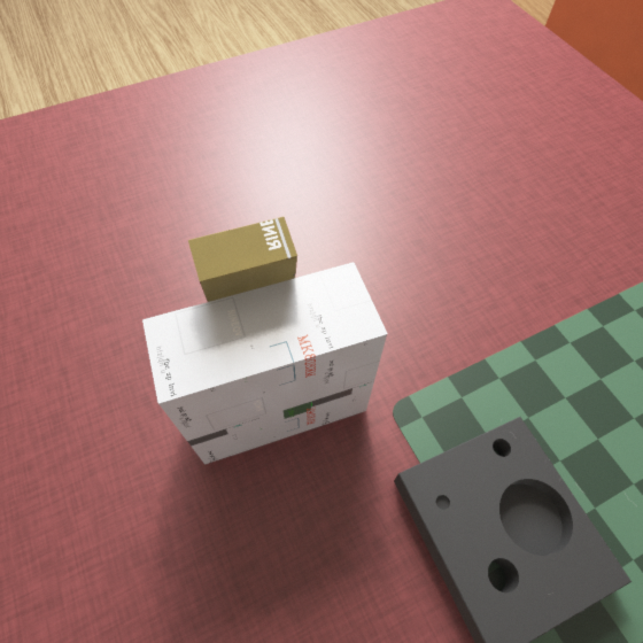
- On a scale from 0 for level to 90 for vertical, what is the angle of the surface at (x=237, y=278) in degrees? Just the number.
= 78
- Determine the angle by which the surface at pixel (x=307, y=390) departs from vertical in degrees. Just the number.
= 0
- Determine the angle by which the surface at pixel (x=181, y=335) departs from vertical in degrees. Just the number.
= 90
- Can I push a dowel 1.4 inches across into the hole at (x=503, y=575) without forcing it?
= No
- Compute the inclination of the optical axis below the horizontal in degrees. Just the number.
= 60
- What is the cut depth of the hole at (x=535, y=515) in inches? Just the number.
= 0.5
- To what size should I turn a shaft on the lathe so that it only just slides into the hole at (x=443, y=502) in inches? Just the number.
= 0.3
